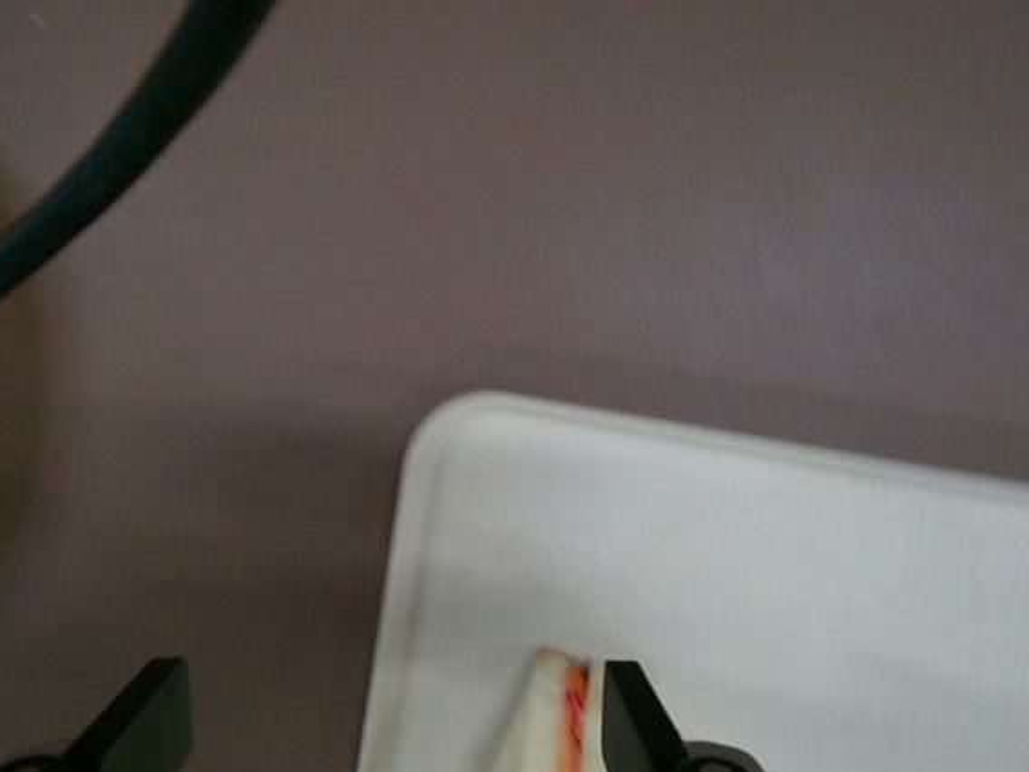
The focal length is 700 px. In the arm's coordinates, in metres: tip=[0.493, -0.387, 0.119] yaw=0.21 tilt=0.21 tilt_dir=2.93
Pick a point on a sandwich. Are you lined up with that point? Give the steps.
Sandwich: pixel (551, 771)
Where the gripper would land: (478, 552)
Gap right in the picture ≈ 0.029 m
Gap up in the picture ≈ -0.084 m
Picture right, in the arm's axes = (cos(yaw), sin(yaw)) = (cos(0.21), sin(0.21)) = (0.978, 0.208)
Picture up, in the arm's axes = (-sin(yaw), cos(yaw)) = (-0.208, 0.978)
Move = gap right * picture right + gap up * picture up = 0.029 * (0.978, 0.208) + (-0.084) * (-0.208, 0.978) = (0.046, -0.076) m
New position = tip + move = (0.493, -0.387) + (0.046, -0.076) = (0.539, -0.463) m
Length of the move = sqrt(0.046^2 + (-0.076)^2) = 0.089 m
Lined up (within 0.02 m)? 0.089 >= 0.02, so no
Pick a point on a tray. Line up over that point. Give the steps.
Tray: pixel (741, 542)
Where the gripper would land: (478, 552)
Gap right in the picture ≈ 0.098 m
Gap up in the picture ≈ 0.006 m
Picture right, in the arm's axes = (cos(yaw), sin(yaw)) = (cos(0.21), sin(0.21)) = (0.978, 0.208)
Picture up, in the arm's axes = (-sin(yaw), cos(yaw)) = (-0.208, 0.978)
Move = gap right * picture right + gap up * picture up = 0.098 * (0.978, 0.208) + 0.006 * (-0.208, 0.978) = (0.095, 0.026) m
New position = tip + move = (0.493, -0.387) + (0.095, 0.026) = (0.588, -0.361) m
Length of the move = sqrt(0.095^2 + 0.026^2) = 0.098 m
Already lined up (within 0.02 m)? 0.098 >= 0.02, so no
